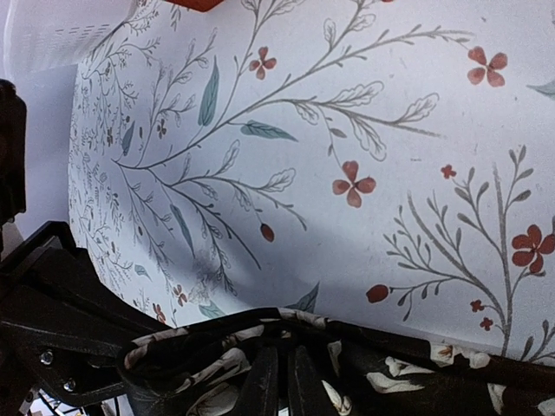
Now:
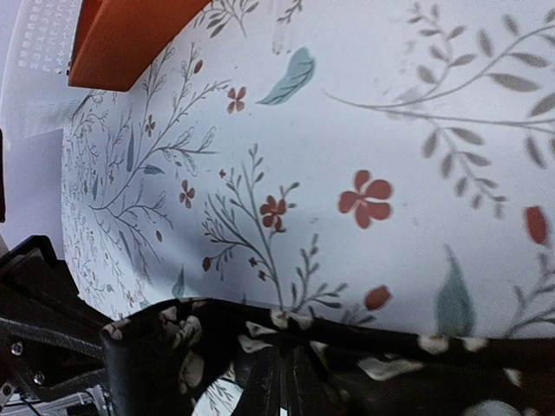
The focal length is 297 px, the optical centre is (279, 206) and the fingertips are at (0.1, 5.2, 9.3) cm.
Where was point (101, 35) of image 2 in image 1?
out of view
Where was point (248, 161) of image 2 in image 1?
[506, 167]
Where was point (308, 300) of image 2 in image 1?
[542, 356]
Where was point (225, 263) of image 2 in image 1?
[420, 298]
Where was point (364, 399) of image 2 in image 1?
out of view
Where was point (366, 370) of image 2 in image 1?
out of view
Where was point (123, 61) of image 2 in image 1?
out of view
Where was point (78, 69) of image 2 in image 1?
out of view
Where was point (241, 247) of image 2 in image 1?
[463, 284]
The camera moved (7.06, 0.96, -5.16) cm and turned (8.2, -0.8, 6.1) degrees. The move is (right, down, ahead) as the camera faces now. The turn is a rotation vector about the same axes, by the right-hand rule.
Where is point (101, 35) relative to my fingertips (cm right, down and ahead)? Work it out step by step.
In image 1: out of view, so can't triangulate
Depth by eye ≈ 12.5 cm
Right of the camera ≈ -9.8 cm
Down from the camera ≈ -9.5 cm
From the fingertips = (right, down, depth) − fingertips = (-9.8, -9.5, 12.5) − (0.1, 5.2, 9.3) = (-9.9, -14.7, 3.2) cm
Between the fingers? no
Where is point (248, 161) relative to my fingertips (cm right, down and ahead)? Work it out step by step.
In image 1: (506, 167)
Lens distortion: too large to triangulate
Depth by eye ≈ 11.3 cm
Right of the camera = (x − centre x) × depth / focal length = (248 − 279) × 11.3 / 297 = -1.2 cm
Down from the camera = (y − centre y) × depth / focal length = (161 − 206) × 11.3 / 297 = -1.7 cm
From the fingertips = (right, down, depth) − fingertips = (-1.2, -1.7, 11.3) − (0.1, 5.2, 9.3) = (-1.3, -6.9, 2.0) cm
Between the fingers? no
